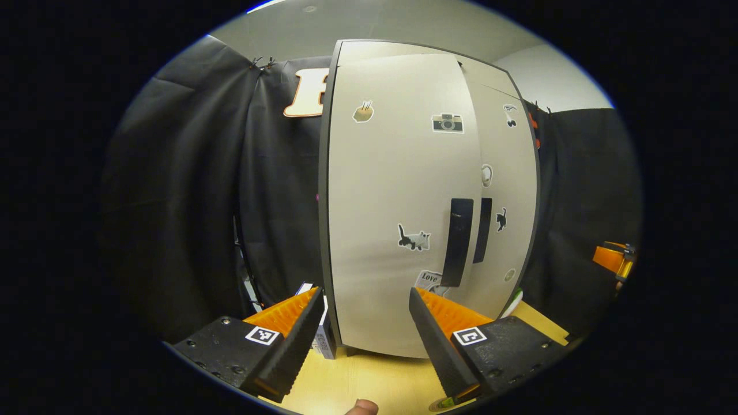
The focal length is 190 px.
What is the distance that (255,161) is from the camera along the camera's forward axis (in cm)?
59.0

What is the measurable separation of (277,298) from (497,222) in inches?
34.70

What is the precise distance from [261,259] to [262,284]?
144mm

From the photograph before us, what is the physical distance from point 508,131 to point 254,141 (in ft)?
2.696

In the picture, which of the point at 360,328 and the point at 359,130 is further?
the point at 360,328

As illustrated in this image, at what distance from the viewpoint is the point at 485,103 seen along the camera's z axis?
278mm

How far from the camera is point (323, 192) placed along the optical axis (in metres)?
0.314

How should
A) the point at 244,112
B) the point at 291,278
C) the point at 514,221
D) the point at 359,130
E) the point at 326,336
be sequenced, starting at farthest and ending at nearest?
the point at 291,278
the point at 244,112
the point at 326,336
the point at 514,221
the point at 359,130

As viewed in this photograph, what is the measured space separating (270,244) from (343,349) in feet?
1.684

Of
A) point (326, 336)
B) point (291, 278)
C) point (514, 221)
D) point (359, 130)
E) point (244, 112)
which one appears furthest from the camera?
point (291, 278)

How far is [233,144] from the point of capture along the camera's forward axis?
498 mm

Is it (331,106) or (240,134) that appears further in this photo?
(240,134)

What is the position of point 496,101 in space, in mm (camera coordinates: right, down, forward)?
(296, -287, 274)

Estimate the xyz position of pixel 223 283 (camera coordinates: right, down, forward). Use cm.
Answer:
(-51.9, 29.7, 45.5)

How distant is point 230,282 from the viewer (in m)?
0.498

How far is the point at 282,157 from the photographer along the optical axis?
0.622 m

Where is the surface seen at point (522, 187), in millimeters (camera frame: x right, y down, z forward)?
(342, -59, 302)

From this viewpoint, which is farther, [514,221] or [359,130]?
[514,221]

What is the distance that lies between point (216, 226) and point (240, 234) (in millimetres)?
141

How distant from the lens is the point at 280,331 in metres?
0.070

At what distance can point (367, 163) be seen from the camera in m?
0.283

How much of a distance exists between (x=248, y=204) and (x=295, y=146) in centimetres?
30.8

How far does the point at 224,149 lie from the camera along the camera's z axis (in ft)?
1.510
